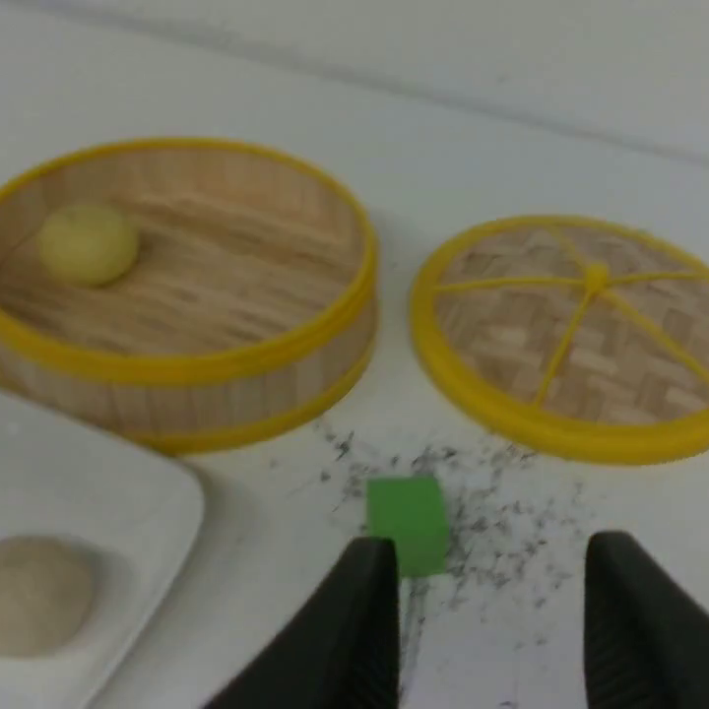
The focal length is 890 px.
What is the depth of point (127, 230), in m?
0.508
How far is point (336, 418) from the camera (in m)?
0.494
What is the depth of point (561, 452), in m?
0.480
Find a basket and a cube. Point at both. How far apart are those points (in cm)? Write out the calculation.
Basket: pixel (247, 269), depth ≈ 54.0 cm
Cube: pixel (405, 498), depth ≈ 41.1 cm
Gap in the image plane ≈ 15.8 cm
Depth gap = 54.0 - 41.1 = 12.9 cm
Distance = √(gap in the image plane² + depth gap²) = √(15.8² + 12.9²) = 20.4 cm
